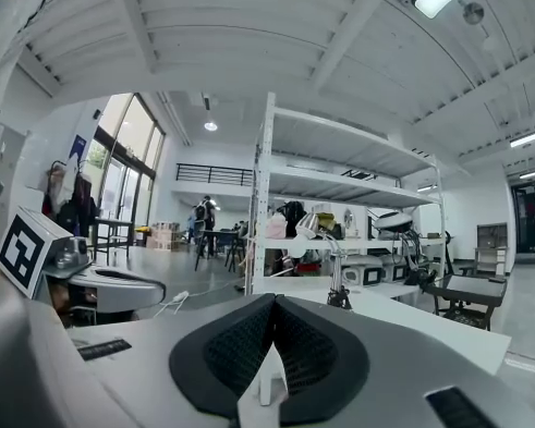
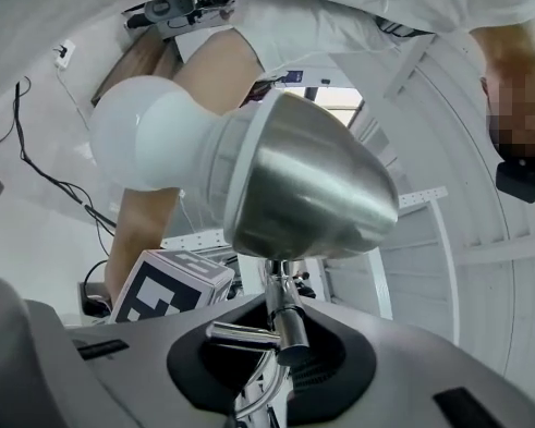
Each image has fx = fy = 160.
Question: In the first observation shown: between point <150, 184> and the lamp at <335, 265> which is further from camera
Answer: point <150, 184>

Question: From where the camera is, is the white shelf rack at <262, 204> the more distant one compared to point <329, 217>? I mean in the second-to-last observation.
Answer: no

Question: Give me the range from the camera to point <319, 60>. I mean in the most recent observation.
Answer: 2.38m

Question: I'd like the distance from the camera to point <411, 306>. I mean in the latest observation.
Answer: 0.70m

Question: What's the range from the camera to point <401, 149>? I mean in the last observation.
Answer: 1.35m

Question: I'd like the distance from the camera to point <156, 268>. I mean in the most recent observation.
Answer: 0.10m

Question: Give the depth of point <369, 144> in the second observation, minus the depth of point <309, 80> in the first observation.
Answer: 3.09m

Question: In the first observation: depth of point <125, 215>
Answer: 4.06m

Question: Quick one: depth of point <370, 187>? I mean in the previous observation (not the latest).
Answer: 1.01m

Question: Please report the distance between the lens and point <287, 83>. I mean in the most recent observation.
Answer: 2.89m

